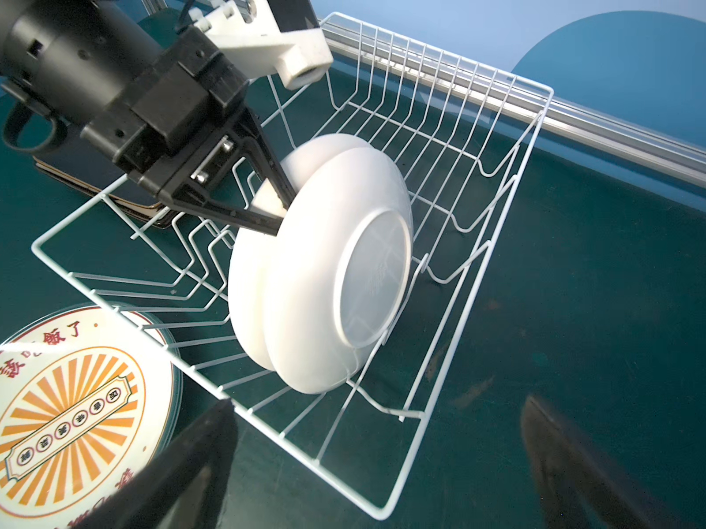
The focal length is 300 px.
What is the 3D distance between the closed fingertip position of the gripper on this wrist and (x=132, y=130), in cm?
14.6

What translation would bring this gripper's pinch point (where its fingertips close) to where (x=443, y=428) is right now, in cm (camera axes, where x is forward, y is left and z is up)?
(19.9, -8.4, -10.5)

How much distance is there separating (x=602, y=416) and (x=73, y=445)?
0.506 meters

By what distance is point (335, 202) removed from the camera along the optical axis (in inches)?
8.15

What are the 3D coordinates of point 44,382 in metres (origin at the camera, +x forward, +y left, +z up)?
(0.316, 0.299, -0.107)

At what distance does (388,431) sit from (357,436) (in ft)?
0.100

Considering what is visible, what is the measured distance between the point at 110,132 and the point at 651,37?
517mm

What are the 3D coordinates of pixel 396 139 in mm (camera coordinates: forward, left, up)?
(461, -71, 188)

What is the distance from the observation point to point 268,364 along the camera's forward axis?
0.755ft

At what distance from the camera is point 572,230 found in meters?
0.388

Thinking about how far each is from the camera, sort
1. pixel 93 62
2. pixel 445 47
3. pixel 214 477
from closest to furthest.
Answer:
1. pixel 214 477
2. pixel 93 62
3. pixel 445 47

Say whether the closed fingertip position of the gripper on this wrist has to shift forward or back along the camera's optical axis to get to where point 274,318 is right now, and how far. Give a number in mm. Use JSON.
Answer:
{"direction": "forward", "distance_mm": 100}

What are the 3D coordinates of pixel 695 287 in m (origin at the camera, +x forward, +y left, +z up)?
(0.351, -0.437, -0.028)

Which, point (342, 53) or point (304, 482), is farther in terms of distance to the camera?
point (342, 53)

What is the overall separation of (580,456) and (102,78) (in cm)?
23.3

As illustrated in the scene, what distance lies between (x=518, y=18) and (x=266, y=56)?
1.238 feet

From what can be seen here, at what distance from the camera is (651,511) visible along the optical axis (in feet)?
0.171

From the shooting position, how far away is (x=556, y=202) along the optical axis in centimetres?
40.9

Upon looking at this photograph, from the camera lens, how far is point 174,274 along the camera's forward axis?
37.2 cm

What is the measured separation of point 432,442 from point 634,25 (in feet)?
1.589

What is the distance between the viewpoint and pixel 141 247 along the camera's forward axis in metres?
0.389

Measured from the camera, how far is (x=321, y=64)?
7.12 inches

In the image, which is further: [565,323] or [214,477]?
[565,323]

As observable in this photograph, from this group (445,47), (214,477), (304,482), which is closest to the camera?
(214,477)

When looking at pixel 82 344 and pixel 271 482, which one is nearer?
pixel 271 482

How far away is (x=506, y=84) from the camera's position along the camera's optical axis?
0.392 metres

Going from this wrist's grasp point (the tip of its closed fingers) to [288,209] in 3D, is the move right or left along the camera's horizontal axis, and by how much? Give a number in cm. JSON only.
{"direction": "left", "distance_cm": 4.8}
